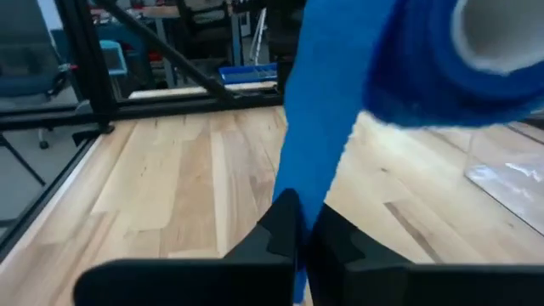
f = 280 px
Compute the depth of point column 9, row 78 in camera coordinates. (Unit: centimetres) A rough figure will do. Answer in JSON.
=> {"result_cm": 220}
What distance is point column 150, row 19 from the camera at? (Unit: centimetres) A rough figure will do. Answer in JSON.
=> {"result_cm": 201}
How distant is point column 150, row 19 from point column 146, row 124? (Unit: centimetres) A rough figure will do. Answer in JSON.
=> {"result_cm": 191}
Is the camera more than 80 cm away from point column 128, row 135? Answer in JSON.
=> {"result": false}
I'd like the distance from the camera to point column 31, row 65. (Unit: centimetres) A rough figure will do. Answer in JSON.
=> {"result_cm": 228}
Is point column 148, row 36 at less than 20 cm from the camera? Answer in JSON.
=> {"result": false}
